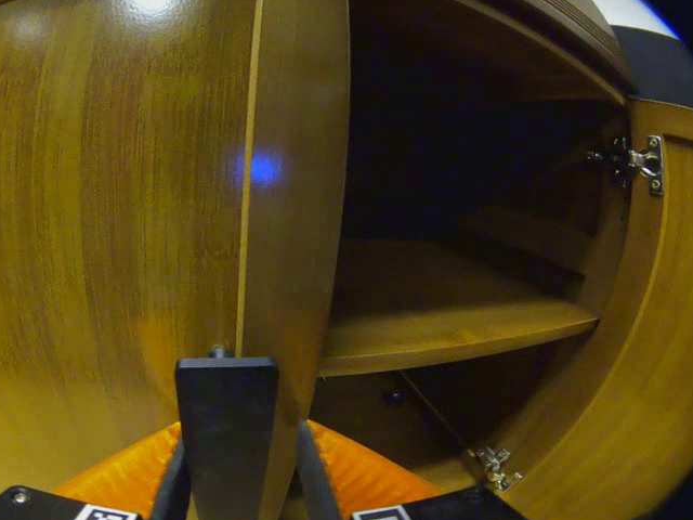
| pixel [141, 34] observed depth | 71 mm |
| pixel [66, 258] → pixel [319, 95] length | 98 mm |
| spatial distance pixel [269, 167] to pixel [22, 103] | 86 mm |
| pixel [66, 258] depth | 83 mm |
